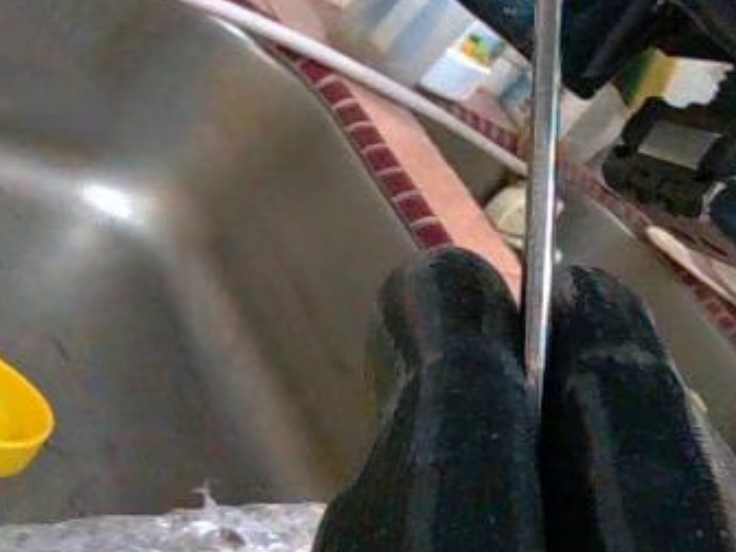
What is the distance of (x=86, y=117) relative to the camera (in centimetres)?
49.6

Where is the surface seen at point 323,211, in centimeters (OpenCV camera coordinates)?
(-2.5, -3.6, 50.1)

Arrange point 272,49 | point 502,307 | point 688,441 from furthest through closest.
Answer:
point 272,49, point 502,307, point 688,441

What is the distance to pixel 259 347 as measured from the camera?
50.8cm

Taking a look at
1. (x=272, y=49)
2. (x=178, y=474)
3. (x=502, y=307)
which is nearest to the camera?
(x=502, y=307)

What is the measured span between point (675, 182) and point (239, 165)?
39.9 centimetres

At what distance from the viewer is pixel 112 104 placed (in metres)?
0.496

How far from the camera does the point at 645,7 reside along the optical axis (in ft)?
0.536

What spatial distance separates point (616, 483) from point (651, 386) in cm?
1.1

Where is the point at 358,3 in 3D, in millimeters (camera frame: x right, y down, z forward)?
(-6, -172, 561)

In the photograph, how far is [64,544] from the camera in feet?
0.514

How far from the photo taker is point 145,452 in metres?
0.436

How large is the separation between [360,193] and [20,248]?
177mm

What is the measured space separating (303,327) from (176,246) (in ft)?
0.318

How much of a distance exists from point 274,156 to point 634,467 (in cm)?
47.1

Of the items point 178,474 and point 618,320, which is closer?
point 618,320

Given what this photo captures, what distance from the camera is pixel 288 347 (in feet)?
1.643

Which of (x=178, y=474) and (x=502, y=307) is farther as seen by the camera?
(x=178, y=474)

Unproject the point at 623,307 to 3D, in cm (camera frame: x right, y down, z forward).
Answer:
(2.5, 0.3, 8.6)

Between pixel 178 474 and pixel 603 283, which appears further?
pixel 178 474

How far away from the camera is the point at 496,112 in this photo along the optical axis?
2.436 ft

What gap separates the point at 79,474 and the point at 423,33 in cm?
32.3

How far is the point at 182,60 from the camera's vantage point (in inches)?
19.30
